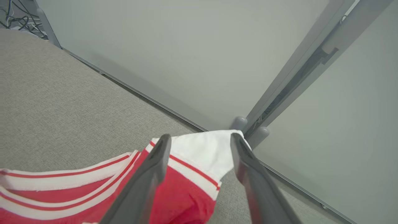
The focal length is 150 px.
- please estimate depth for pixel (49, 156)
Reply in plain English.
- Measured from the camera, pixel (49, 156) is 19.3 cm away.
- What's the depth of pixel (38, 57) in this frame? Reply in plain English.
- The range from the camera to pixel (38, 57) is 30.4 cm.
- Determine whether pixel (101, 145) is located at a distance greater than 11 cm from the camera.
- Yes
- If I drew a straight line from pixel (101, 145) to pixel (49, 156), how long would it be? Reply in plain English.
- The distance separating pixel (101, 145) and pixel (49, 156) is roughly 6.0 cm.
- Please determine how far apart pixel (242, 168) and pixel (61, 216) are. Reply in plain English.
- A straight line from pixel (242, 168) to pixel (61, 216) would be 20.2 cm long.
- Distance from pixel (38, 57) to pixel (151, 131)? Reply in plain English.
- Measured point to point, pixel (151, 131) and pixel (38, 57) are 30.1 cm apart.
